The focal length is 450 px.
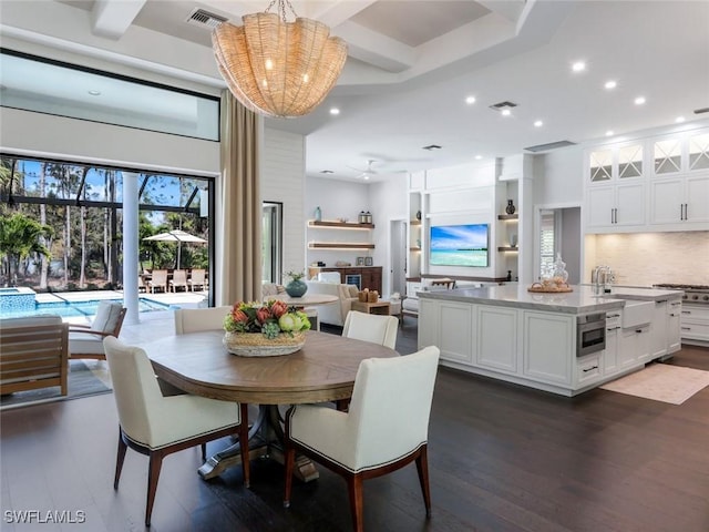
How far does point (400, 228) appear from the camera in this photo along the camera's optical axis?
38.3ft

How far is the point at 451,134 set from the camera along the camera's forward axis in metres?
7.18

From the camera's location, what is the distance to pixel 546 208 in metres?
8.66

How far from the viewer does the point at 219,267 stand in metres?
5.05

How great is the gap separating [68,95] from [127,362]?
322cm

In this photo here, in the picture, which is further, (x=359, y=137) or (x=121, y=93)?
(x=359, y=137)

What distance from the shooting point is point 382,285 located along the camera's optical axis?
1166 centimetres

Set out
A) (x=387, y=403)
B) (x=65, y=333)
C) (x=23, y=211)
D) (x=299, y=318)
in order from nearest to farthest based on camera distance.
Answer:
(x=387, y=403) → (x=299, y=318) → (x=65, y=333) → (x=23, y=211)

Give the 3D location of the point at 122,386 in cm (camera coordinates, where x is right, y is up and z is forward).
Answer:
(-114, -59, 221)

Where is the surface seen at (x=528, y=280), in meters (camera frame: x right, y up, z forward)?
(3.46, -0.30, 8.89)

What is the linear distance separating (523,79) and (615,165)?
342 cm

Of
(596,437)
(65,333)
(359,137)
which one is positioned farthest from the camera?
(359,137)

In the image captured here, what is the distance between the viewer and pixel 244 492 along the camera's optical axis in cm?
241

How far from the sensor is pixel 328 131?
23.0 ft

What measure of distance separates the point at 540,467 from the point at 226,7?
4.10m

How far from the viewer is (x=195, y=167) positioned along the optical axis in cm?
482

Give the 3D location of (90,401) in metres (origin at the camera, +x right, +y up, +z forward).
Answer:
(-2.29, -1.18, 3.89)

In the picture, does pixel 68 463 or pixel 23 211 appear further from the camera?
pixel 23 211

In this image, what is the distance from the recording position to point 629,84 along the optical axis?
5051mm

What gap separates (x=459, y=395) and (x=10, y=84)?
473cm

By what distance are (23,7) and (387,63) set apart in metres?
3.14

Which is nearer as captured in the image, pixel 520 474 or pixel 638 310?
pixel 520 474

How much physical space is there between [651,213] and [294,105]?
21.0 feet
